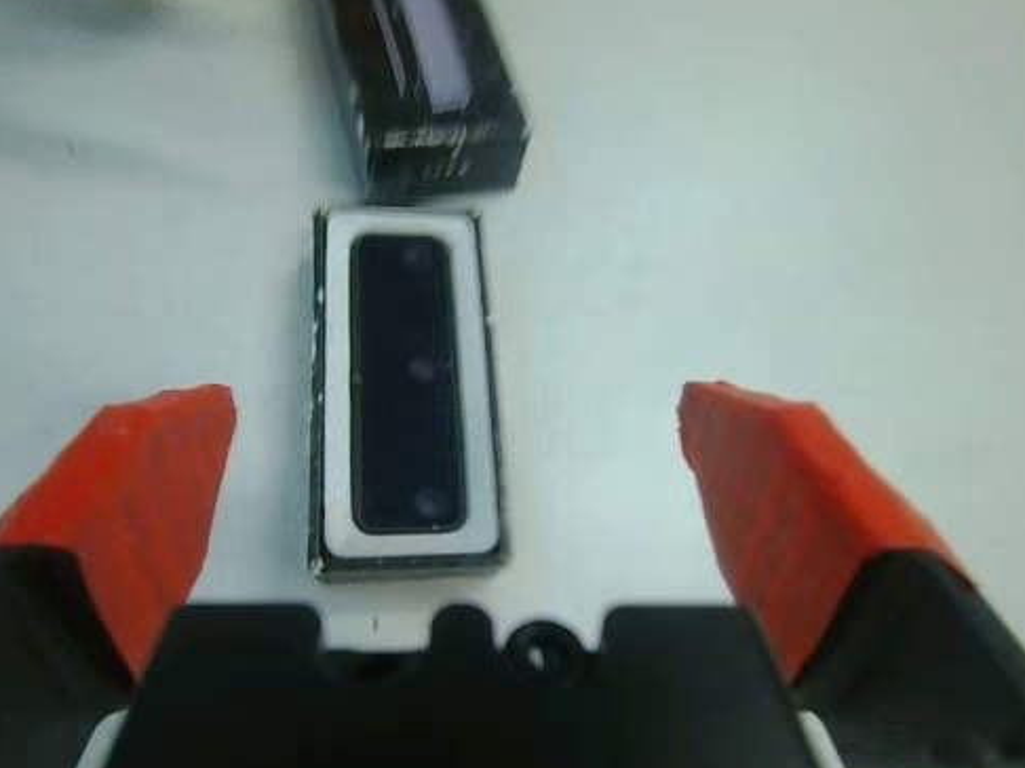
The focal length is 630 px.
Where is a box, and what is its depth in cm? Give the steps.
Pixel: (332, 420)
Endpoints: (315, 395), (494, 386)
Span in pixels = sqrt((494 - 315)^2 + (395 - 386)^2) = 179 px
Real span: about 4.7 cm
Distance = focal length * real span / span in pixels = 630 * 4.7 / 179 = 16.5 cm
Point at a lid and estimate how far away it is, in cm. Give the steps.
Pixel: (416, 55)
Endpoints: (342, 64), (491, 34)
Span in pixels = sqrt((491 - 342)^2 + (64 - 34)^2) = 152 px
Real span: about 5.1 cm
Distance = focal length * real span / span in pixels = 630 * 5.1 / 152 = 21.1 cm
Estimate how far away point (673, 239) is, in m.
0.216
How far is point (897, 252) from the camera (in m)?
0.223
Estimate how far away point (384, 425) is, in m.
0.160
